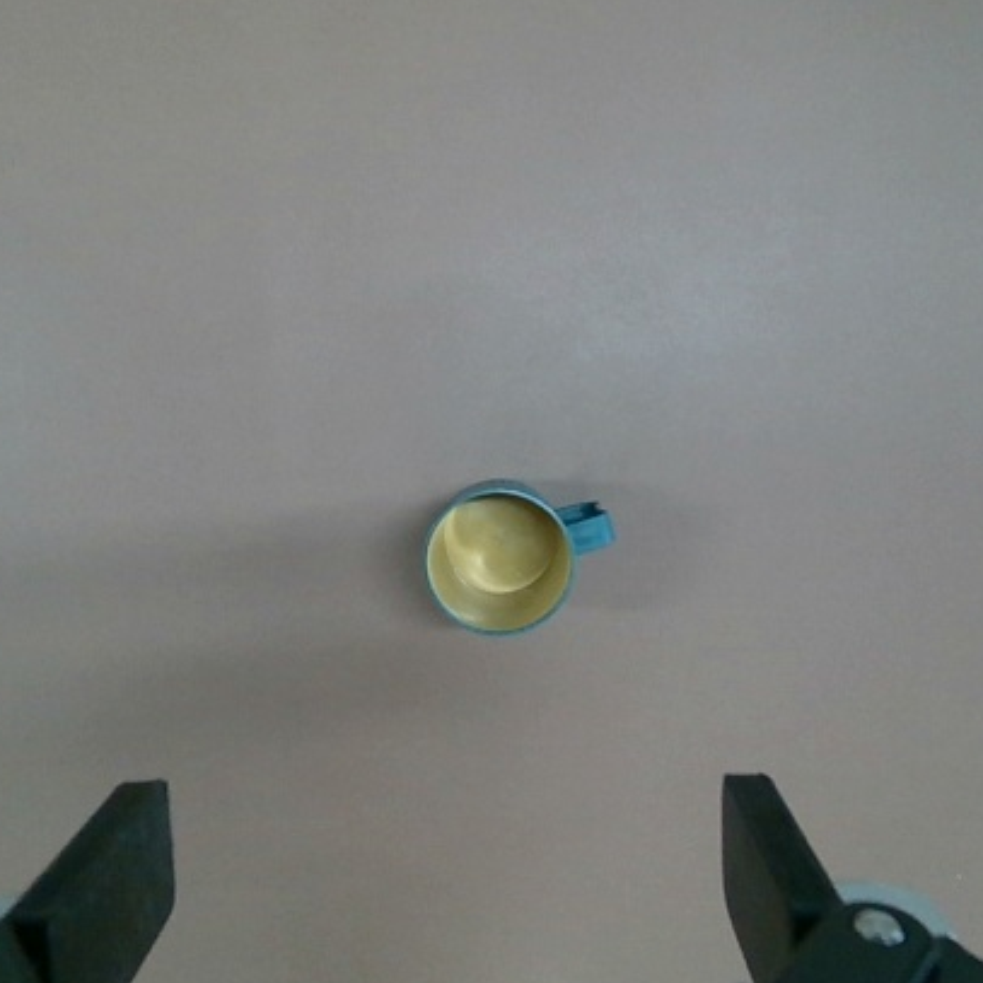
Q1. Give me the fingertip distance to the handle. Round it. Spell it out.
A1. Forty-one centimetres.

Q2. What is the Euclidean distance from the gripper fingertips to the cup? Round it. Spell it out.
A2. Forty-two centimetres.

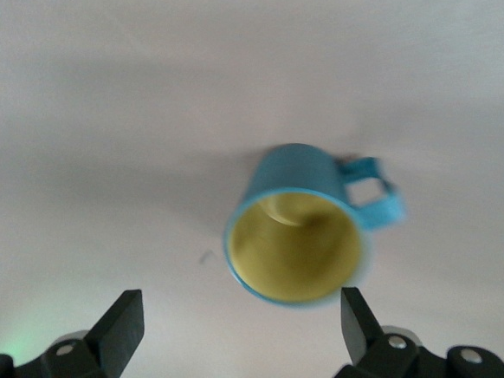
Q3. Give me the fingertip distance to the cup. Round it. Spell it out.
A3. Ten centimetres.

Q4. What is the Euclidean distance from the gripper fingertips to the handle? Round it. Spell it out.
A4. Thirteen centimetres.

